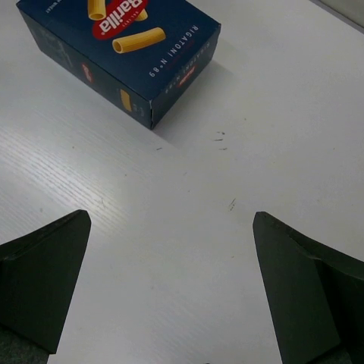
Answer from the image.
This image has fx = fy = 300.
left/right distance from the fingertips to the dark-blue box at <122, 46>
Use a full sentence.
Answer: For the fingers to line up with the dark-blue box at <122, 46>, the hand should shift 62 millimeters to the left.
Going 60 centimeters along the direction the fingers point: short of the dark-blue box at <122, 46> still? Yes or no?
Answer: no
